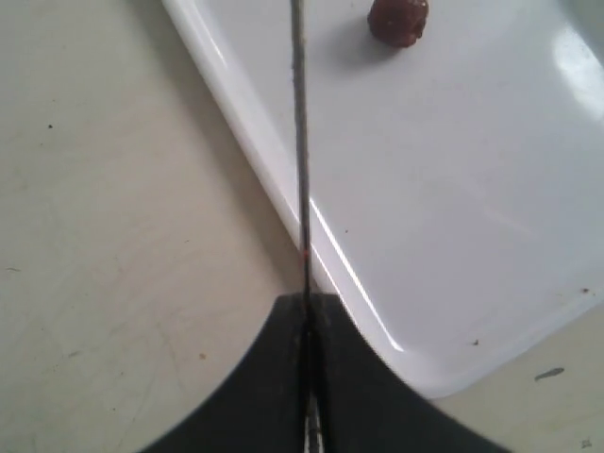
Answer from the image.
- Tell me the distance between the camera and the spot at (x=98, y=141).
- 0.214 metres
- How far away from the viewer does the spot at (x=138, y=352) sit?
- 0.200 metres
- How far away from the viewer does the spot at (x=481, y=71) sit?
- 0.227 metres
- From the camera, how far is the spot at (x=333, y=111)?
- 0.220 metres
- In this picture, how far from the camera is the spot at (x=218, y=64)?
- 0.218 metres
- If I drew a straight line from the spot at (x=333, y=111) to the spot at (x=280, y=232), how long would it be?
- 0.063 metres
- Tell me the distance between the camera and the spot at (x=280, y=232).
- 0.211 metres
